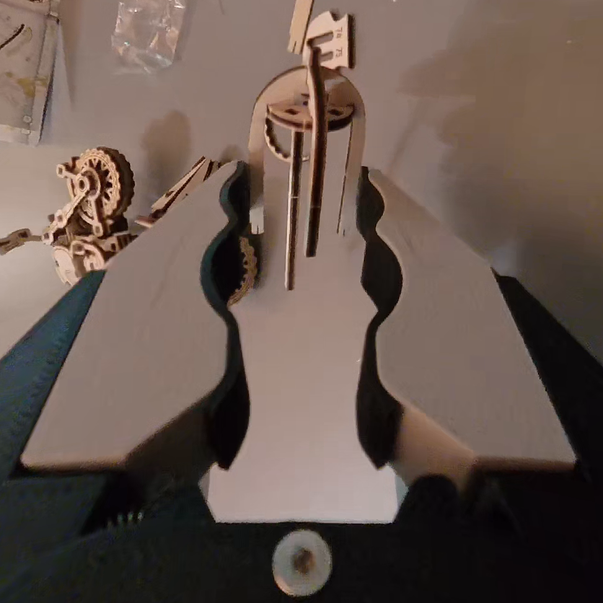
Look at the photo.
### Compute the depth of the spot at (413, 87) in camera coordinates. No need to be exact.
6 in.

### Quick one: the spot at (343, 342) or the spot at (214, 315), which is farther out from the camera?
The spot at (343, 342).

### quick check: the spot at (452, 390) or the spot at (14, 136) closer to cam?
The spot at (452, 390).

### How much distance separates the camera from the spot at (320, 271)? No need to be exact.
8 in.

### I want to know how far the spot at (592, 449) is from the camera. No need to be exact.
3 in.

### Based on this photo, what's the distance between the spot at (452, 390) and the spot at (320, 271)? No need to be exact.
5 in.

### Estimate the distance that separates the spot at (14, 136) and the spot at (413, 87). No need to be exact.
11 in.

